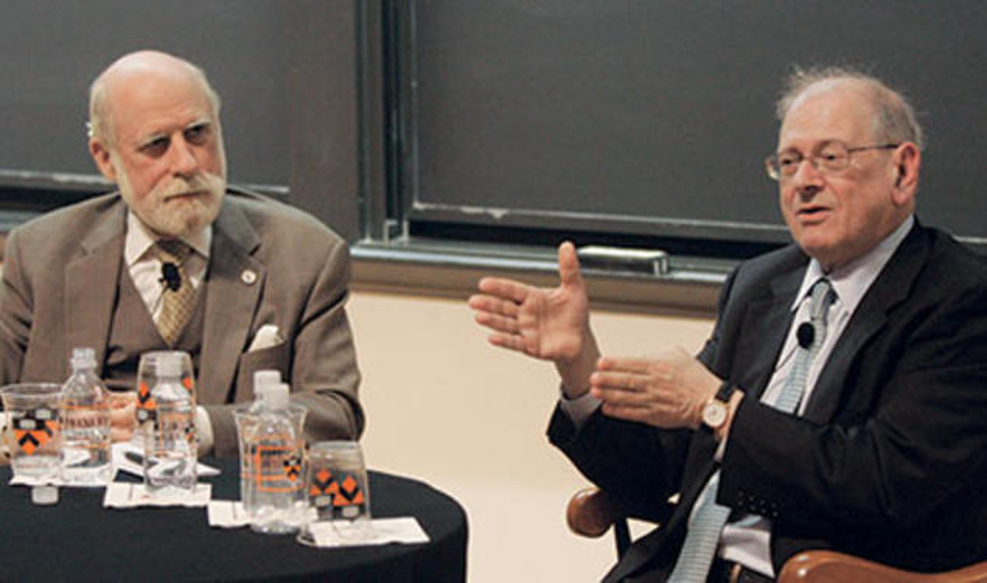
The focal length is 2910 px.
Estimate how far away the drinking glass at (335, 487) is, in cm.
506.6
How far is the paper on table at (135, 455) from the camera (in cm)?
581.6
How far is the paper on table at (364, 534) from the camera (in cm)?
501.7
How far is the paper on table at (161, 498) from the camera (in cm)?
539.7
